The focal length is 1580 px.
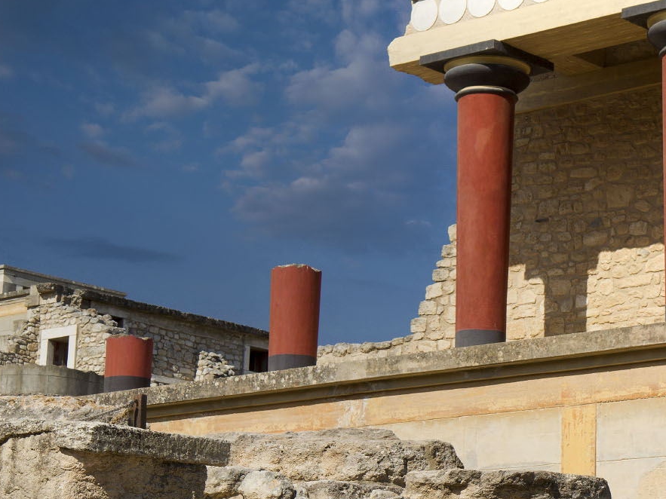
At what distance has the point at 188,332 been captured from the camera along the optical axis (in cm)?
3860

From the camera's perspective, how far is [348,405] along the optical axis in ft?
43.6

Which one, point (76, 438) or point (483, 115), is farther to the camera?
point (483, 115)

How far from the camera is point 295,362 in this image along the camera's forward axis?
15108 millimetres

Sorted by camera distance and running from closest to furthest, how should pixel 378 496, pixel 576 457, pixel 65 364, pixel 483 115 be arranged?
pixel 378 496 → pixel 576 457 → pixel 483 115 → pixel 65 364

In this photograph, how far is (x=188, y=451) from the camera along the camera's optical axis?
26.3 ft

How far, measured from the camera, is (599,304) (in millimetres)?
15629

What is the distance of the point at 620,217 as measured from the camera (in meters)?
15.7

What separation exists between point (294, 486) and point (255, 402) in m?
6.70

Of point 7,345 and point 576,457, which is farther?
point 7,345

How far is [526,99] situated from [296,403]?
4683mm

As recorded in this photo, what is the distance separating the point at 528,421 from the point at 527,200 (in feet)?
16.1

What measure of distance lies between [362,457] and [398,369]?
13.5 feet

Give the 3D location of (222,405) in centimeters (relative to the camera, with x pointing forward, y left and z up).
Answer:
(1421, 98, -139)

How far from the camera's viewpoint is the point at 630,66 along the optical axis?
1579 centimetres

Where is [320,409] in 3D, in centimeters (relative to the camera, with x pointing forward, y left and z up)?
(1350, 11, -136)

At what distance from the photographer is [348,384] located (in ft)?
43.6

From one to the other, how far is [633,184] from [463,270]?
8.02ft

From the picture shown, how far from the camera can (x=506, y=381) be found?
40.0ft

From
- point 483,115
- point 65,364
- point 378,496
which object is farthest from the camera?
point 65,364

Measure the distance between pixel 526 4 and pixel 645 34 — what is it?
46.2 inches

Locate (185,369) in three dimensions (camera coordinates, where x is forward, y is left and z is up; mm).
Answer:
(37902, 3467, -2844)

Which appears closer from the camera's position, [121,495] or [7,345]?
[121,495]
